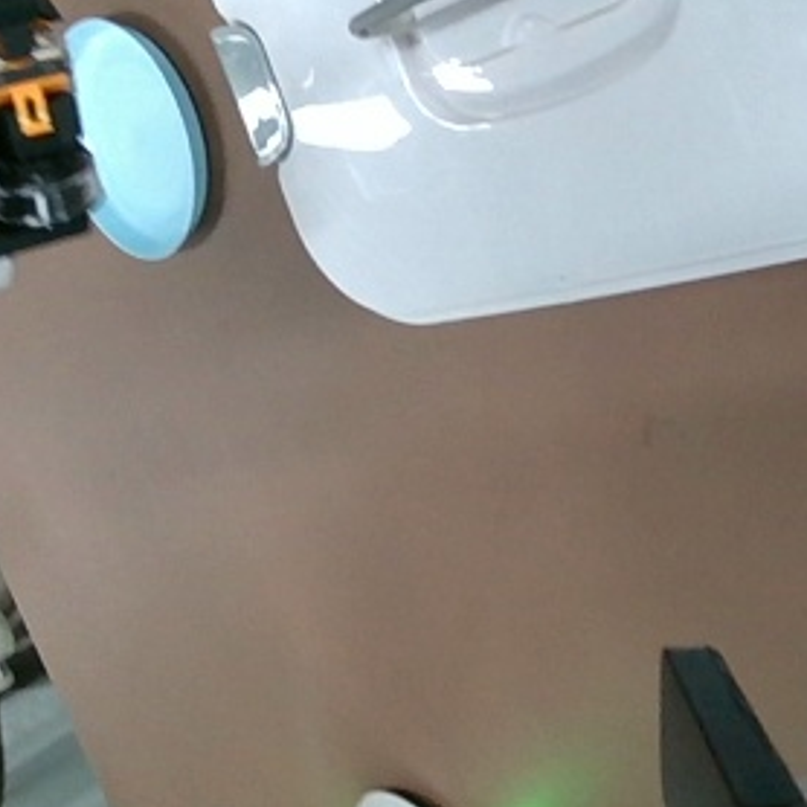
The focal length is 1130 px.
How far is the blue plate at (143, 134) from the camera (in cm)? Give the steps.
True size: about 17.7 cm
Edge pixels: (125, 28), (159, 257)
Size in the image = sqrt((159 - 125)^2 + (257 - 28)^2) = 232 px
Depth = focal length * true size / size in the image = 1130 * 17.7 / 232 = 86.2 cm
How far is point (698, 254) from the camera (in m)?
0.378
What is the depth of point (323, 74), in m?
0.473
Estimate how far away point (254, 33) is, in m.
0.492
